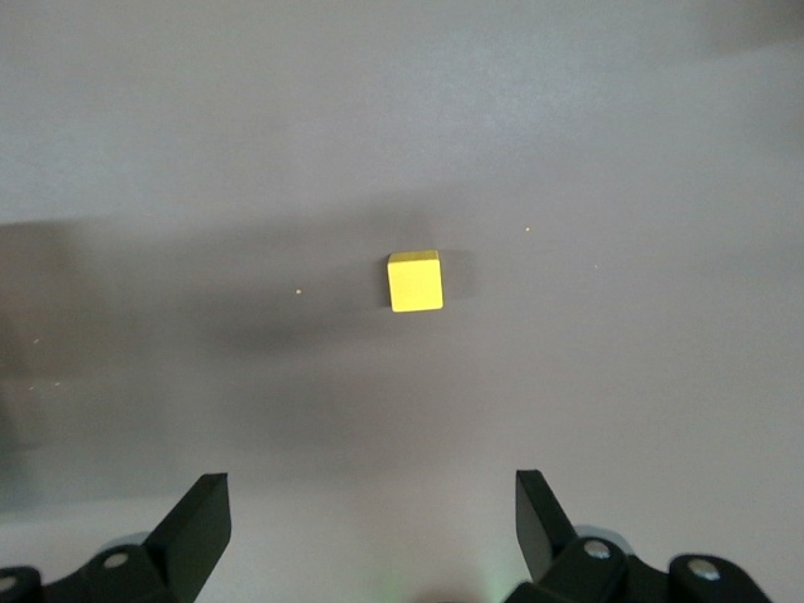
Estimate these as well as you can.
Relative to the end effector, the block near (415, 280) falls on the right.
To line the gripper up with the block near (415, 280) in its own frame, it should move 23 mm right and 46 mm up.
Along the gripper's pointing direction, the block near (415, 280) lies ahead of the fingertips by 308 mm.
